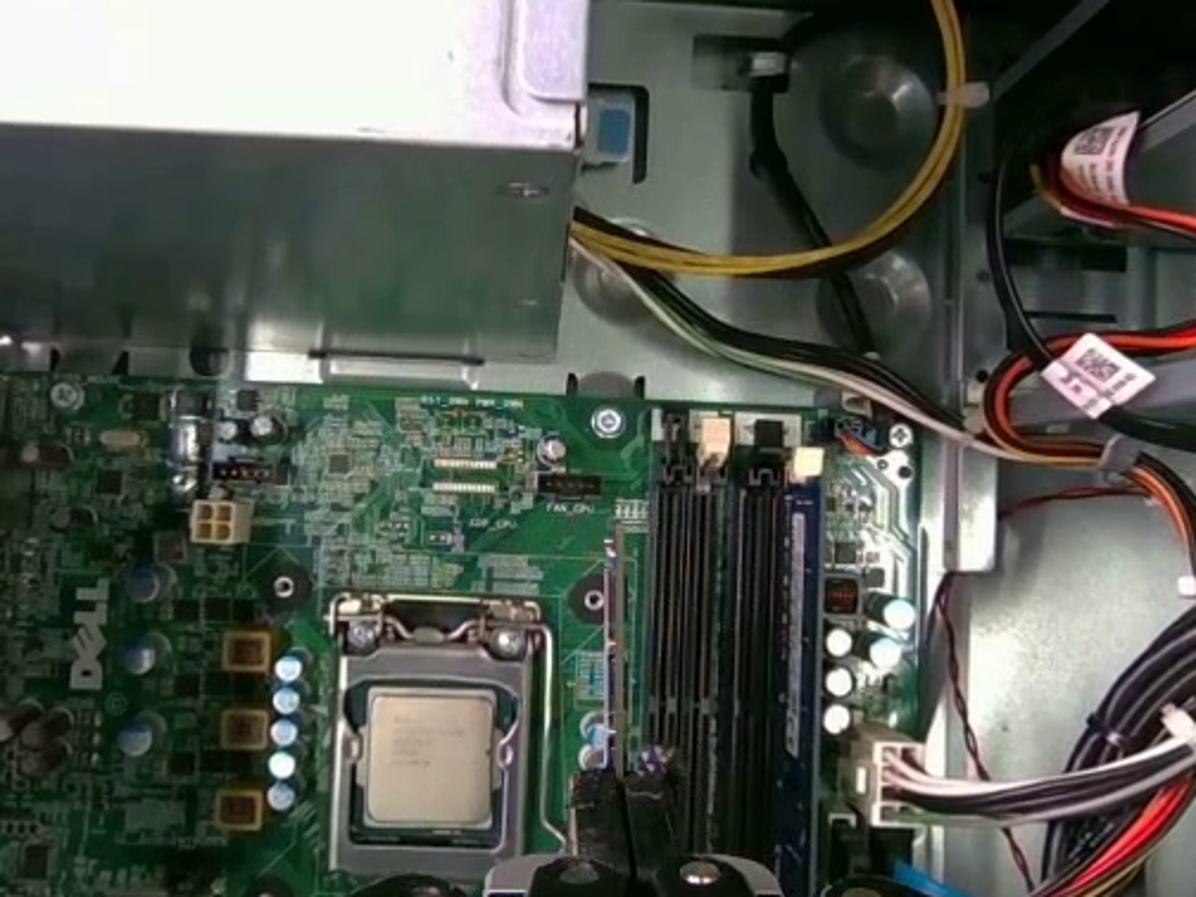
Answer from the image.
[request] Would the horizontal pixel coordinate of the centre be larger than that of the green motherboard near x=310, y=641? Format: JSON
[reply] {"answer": "yes"}
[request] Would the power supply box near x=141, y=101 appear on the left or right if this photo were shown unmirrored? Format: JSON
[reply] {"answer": "left"}
